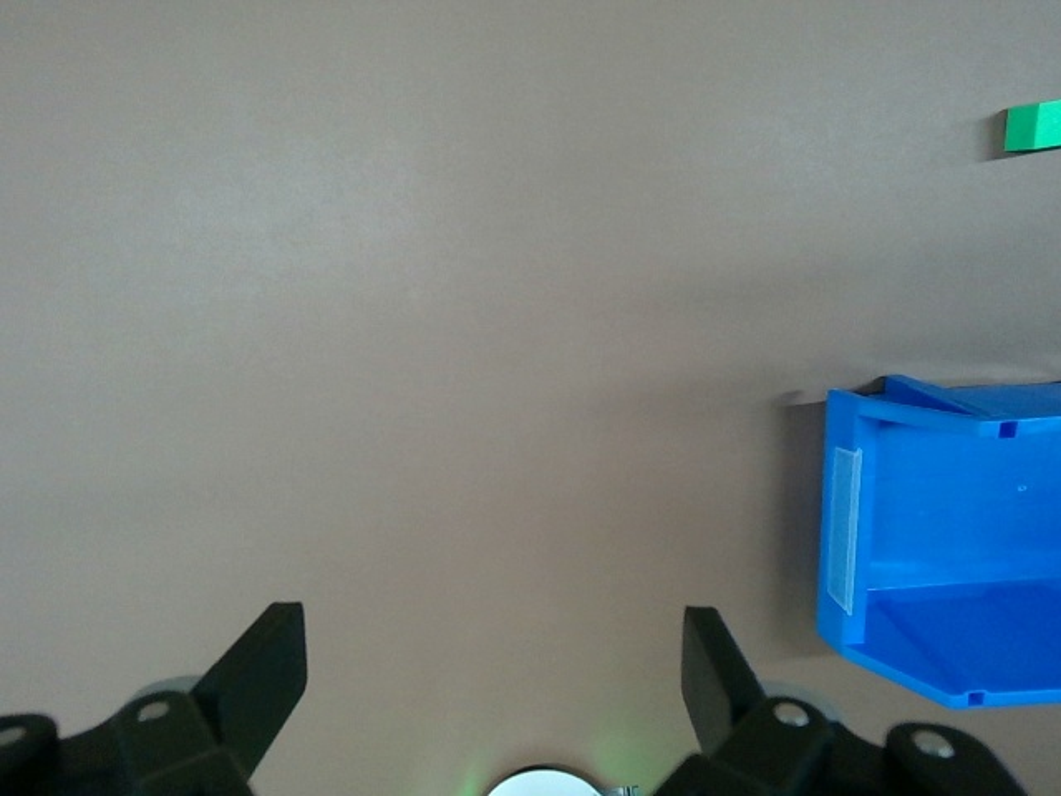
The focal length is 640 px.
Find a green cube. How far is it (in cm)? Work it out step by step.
Location: (1030, 128)
Opposite edges: (1031, 103), (1031, 151)
Size in the image = 151 - 103 = 48 px
True size ≈ 3.9 cm
Depth = focal length × true size / size in the image = 640 × 3.9 / 48 = 52.0 cm
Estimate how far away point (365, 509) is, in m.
0.631
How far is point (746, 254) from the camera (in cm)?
58.3
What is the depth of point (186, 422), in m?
0.611
